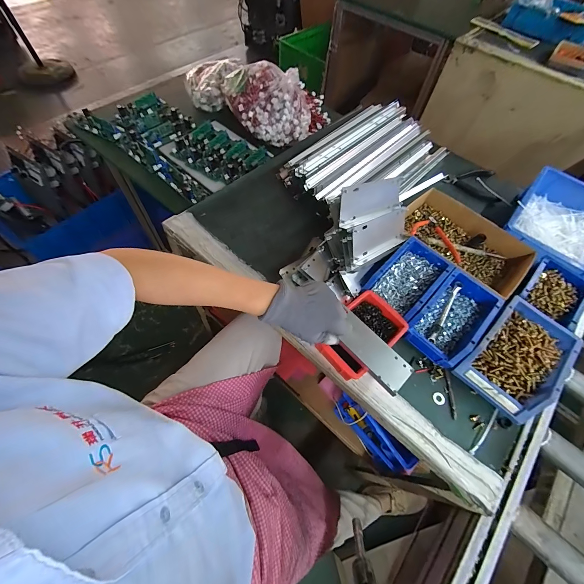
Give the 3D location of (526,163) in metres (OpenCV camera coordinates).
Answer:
(1.133, -0.620, 1.340)

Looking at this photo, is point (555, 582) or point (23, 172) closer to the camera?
point (555, 582)

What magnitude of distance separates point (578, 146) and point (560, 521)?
1450mm

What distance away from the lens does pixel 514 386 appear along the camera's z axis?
1.480 ft

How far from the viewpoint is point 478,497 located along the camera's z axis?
412 mm

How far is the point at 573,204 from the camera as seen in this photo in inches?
28.09

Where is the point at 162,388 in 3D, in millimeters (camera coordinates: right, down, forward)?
(-262, 195, 561)

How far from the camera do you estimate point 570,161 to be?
1257mm

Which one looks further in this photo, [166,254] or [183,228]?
[183,228]

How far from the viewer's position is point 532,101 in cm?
123.6

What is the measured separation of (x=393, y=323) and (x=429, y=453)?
208 millimetres

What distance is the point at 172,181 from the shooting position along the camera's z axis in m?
0.761

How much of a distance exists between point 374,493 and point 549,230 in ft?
3.171

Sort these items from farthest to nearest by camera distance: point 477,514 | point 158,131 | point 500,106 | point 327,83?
point 327,83
point 500,106
point 158,131
point 477,514

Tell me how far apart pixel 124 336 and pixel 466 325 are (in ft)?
4.296

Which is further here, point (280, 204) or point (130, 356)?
point (130, 356)

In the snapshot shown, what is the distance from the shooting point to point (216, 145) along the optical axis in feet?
2.696

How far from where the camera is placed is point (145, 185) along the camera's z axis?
0.799 metres

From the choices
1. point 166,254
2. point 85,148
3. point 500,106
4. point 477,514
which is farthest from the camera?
point 500,106

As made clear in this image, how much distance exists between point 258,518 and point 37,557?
44.6 cm

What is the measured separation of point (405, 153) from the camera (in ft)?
2.405

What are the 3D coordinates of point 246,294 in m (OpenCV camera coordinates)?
(-0.059, 0.003, 0.361)

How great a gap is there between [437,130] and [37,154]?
6.126 ft
